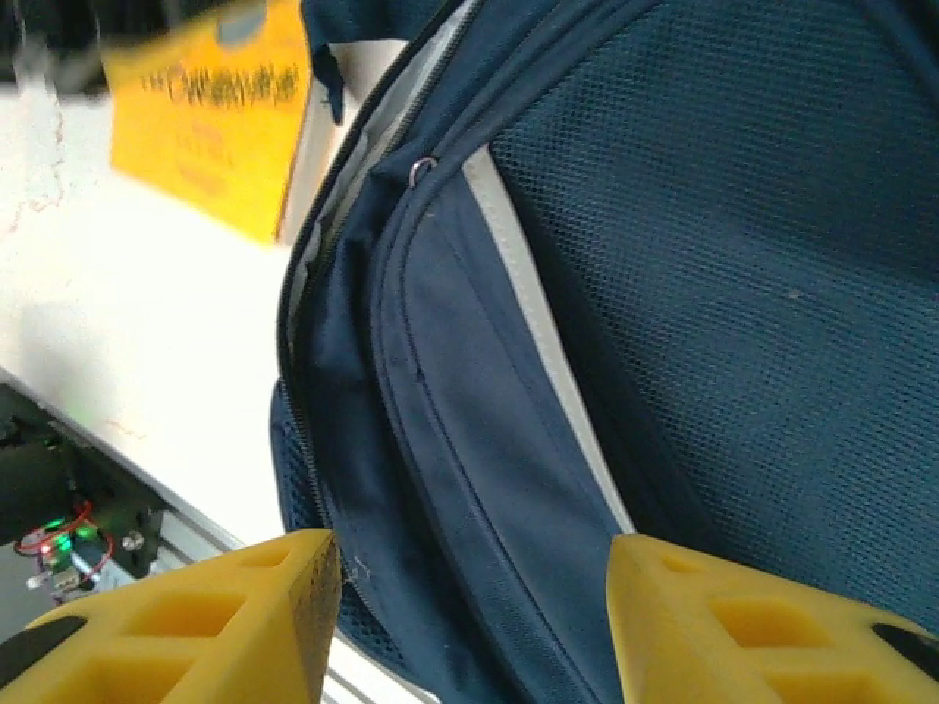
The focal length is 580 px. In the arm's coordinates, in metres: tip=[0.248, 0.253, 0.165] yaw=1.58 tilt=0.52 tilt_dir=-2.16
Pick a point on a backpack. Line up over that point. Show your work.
Backpack: pixel (611, 286)
Spot straight below the gripper: (582, 438)
Error right in the picture ≈ 0.001 m
Error up in the picture ≈ 0.040 m
Picture right, in the arm's axes = (cos(yaw), sin(yaw)) = (cos(1.58), sin(1.58)) = (-0.009, 1.000)
Picture up, in the arm's axes = (-sin(yaw), cos(yaw)) = (-1.000, -0.009)
Move = error right × picture right + error up × picture up = 0.001 × (-0.009, 1.000) + 0.040 × (-1.000, -0.009) = (-0.040, 0.001) m
Target = tip + move = (0.248, 0.253) + (-0.040, 0.001) = (0.208, 0.254) m
Length of the move = √((-0.040)² + 0.001²) = 0.040 m
Lined up before the move (within 0.02 m)? 0.040 ≥ 0.02, so no
